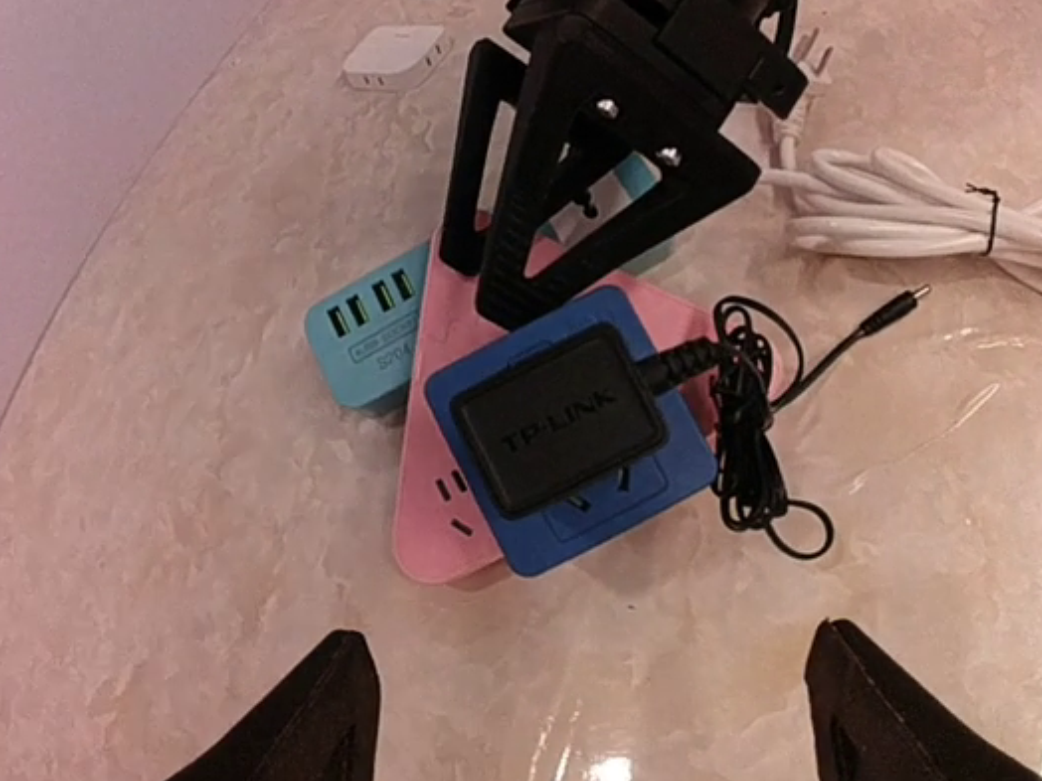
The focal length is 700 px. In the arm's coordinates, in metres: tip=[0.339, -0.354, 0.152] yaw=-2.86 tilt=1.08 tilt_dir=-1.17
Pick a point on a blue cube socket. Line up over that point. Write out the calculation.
Blue cube socket: at (629, 523)
Going straight down, the gripper lands at: (686, 706)
Offset right in the image ≈ -0.004 m
Offset up in the image ≈ 0.042 m
Image right, in the arm's axes = (cos(yaw), sin(yaw)) = (cos(-2.86), sin(-2.86)) = (-0.961, -0.278)
Image up, in the arm's axes = (-sin(yaw), cos(yaw)) = (0.278, -0.961)
Move = offset right × image right + offset up × image up = -0.004 × (-0.961, -0.278) + 0.042 × (0.278, -0.961) = (0.016, -0.039) m
Goal = tip + move = (0.339, -0.354) + (0.016, -0.039) = (0.355, -0.393) m
Distance to move = √(0.016² + (-0.039)²) = 0.042 m
Lined up already (within 0.02 m)? 0.042 ≥ 0.02, so no
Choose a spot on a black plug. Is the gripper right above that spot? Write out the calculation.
Black plug: at (555, 424)
Going straight down, the gripper lands at: (686, 706)
Offset right in the image ≈ -0.006 m
Offset up in the image ≈ 0.042 m
Image right, in the arm's axes = (cos(yaw), sin(yaw)) = (cos(-2.86), sin(-2.86)) = (-0.961, -0.278)
Image up, in the arm's axes = (-sin(yaw), cos(yaw)) = (0.278, -0.961)
Move = offset right × image right + offset up × image up = -0.006 × (-0.961, -0.278) + 0.042 × (0.278, -0.961) = (0.017, -0.039) m
Goal = tip + move = (0.339, -0.354) + (0.017, -0.039) = (0.356, -0.393) m
Distance to move = √(0.017² + (-0.039)²) = 0.043 m
Lined up (within 0.02 m)? 0.043 ≥ 0.02, so no
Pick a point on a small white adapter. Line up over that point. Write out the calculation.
Small white adapter: at (396, 52)
Going straight down, the gripper lands at: (686, 706)
Offset right in the image ≈ -0.149 m
Offset up in the image ≈ 0.381 m
Image right, in the arm's axes = (cos(yaw), sin(yaw)) = (cos(-2.86), sin(-2.86)) = (-0.961, -0.278)
Image up, in the arm's axes = (-sin(yaw), cos(yaw)) = (0.278, -0.961)
Move = offset right × image right + offset up × image up = -0.149 × (-0.961, -0.278) + 0.381 × (0.278, -0.961) = (0.249, -0.325) m
Goal = tip + move = (0.339, -0.354) + (0.249, -0.325) = (0.588, -0.679) m
Distance to move = √(0.249² + (-0.325)²) = 0.409 m
Lined up already (within 0.02 m)? 0.409 ≥ 0.02, so no
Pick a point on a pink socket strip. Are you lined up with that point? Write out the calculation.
Pink socket strip: at (440, 523)
Going straight down, the gripper lands at: (686, 706)
Offset right in the image ≈ -0.075 m
Offset up in the image ≈ 0.061 m
Image right, in the arm's axes = (cos(yaw), sin(yaw)) = (cos(-2.86), sin(-2.86)) = (-0.961, -0.278)
Image up, in the arm's axes = (-sin(yaw), cos(yaw)) = (0.278, -0.961)
Move = offset right × image right + offset up × image up = -0.075 × (-0.961, -0.278) + 0.061 × (0.278, -0.961) = (0.089, -0.038) m
Goal = tip + move = (0.339, -0.354) + (0.089, -0.038) = (0.428, -0.392) m
Distance to move = √(0.089² + (-0.038)²) = 0.097 m
Lined up (within 0.02 m)? 0.097 ≥ 0.02, so no
